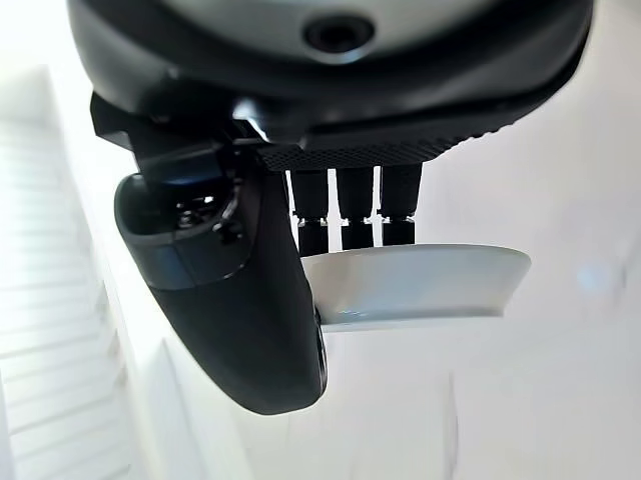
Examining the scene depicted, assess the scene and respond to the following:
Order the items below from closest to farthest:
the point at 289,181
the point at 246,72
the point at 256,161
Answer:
the point at 246,72 → the point at 256,161 → the point at 289,181

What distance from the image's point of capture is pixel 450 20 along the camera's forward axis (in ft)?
0.120

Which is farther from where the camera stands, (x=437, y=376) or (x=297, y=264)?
(x=437, y=376)

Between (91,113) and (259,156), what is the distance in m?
0.028

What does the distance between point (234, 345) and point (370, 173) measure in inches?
3.25

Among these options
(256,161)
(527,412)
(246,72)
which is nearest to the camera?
(246,72)

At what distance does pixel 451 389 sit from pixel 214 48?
2.448 ft

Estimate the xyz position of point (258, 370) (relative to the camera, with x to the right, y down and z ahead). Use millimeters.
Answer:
(-15, 30, 76)

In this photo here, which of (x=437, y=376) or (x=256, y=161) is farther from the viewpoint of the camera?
(x=437, y=376)

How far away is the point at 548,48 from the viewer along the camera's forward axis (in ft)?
0.134

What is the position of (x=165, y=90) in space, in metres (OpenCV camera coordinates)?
(-0.020, -0.021, 0.040)

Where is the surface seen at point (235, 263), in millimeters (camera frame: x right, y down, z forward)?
(-17, 2, 60)

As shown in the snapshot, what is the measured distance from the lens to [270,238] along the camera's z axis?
0.067 metres

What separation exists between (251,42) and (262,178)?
3.1 centimetres

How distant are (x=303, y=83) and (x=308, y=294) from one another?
0.189 ft

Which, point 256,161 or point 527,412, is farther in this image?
point 527,412

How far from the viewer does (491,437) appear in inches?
25.19

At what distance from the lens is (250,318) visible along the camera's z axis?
69mm

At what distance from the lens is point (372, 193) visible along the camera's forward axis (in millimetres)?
128

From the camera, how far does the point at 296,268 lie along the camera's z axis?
0.251 ft

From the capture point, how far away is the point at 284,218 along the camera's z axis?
0.240 feet

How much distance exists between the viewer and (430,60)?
0.128 feet

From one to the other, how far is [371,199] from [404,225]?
48 millimetres
